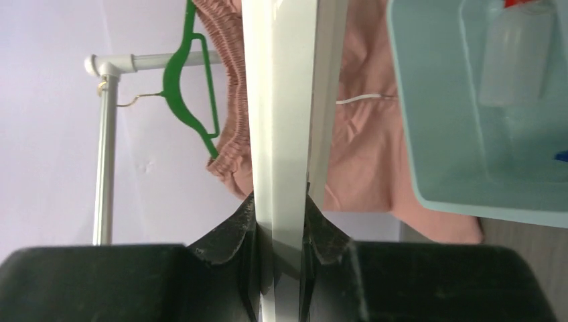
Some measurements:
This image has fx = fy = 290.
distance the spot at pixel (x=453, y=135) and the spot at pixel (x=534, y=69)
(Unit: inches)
~4.3 inches

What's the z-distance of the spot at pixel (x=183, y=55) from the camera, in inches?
~15.6 inches

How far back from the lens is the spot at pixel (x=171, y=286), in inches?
~1.4 inches

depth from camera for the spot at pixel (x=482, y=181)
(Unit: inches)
~15.2 inches

